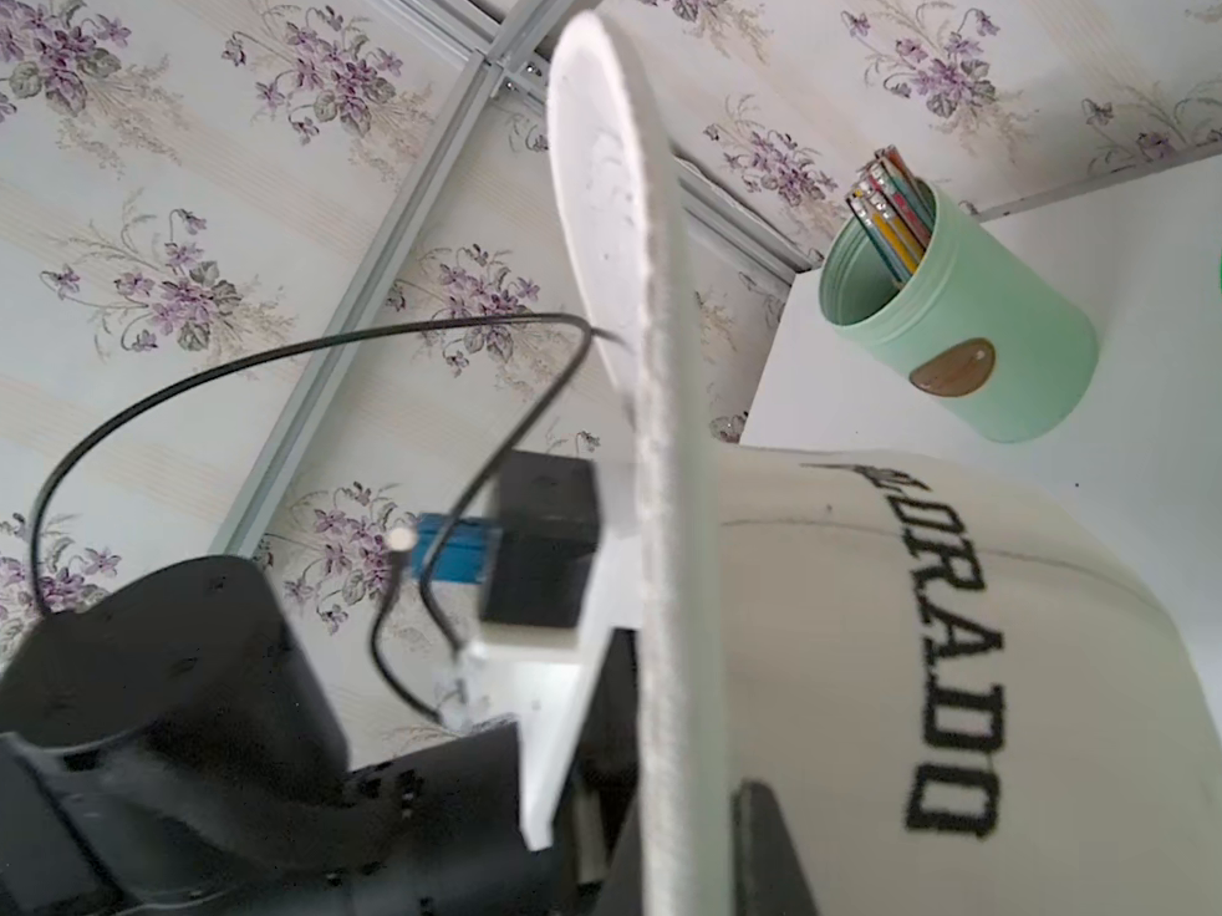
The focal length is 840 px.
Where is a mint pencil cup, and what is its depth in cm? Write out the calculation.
Location: (974, 330)
Edges: (842, 229), (1078, 397)
Span in pixels = √((1078 − 842)² + (397 − 229)²) = 290 px
Real span ≈ 18.2 cm
Depth = focal length × real span ÷ span in pixels = 840 × 18.2 ÷ 290 = 52.7 cm
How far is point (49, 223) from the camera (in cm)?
63.1
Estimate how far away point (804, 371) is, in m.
0.82
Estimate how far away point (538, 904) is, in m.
0.23
